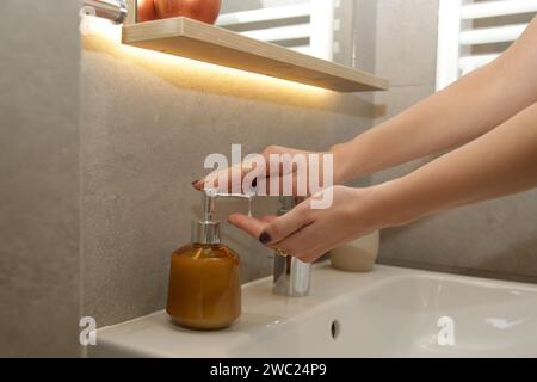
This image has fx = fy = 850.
Question: Verify: the spot at pixel (347, 121) has smaller depth from the camera than the soap dispenser at pixel (204, 277). True or false?
Answer: false

Question: Verify: the spot at pixel (18, 170) has smaller depth from the camera than the wooden shelf at pixel (246, 55). True or false?
Answer: true

Question: Verify: the spot at pixel (535, 159) has smaller depth from the camera than the spot at pixel (337, 31). True or false?
Answer: true

Question: How far from the soap dispenser at pixel (204, 277) is the wooden shelf at pixel (246, 55)? Use millimeters. Number only.
Answer: 306

